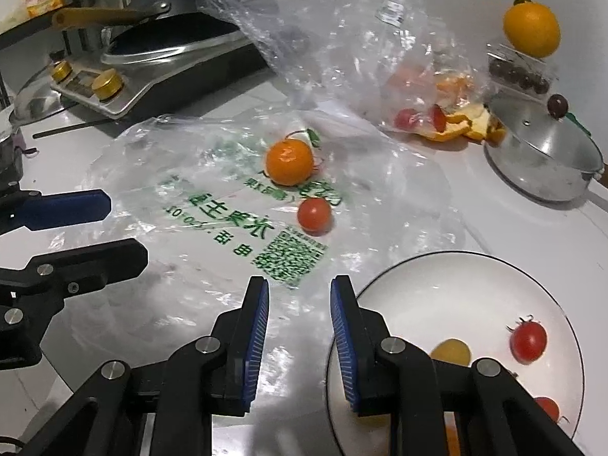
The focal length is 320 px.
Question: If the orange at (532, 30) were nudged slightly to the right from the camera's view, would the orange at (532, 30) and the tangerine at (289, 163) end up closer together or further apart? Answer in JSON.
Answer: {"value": "further apart"}

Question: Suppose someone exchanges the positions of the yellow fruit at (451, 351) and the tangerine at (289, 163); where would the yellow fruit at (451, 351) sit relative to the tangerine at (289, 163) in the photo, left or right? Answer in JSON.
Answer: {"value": "left"}

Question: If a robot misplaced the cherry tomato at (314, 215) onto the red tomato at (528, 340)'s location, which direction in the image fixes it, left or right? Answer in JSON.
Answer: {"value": "left"}

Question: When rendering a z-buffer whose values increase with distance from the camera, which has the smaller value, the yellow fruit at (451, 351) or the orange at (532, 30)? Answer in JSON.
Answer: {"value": "the yellow fruit"}

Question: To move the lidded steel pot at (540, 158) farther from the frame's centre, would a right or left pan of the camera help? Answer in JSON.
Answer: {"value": "left"}

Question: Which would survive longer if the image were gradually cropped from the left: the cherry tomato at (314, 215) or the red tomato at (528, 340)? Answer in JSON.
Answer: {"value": "the red tomato"}

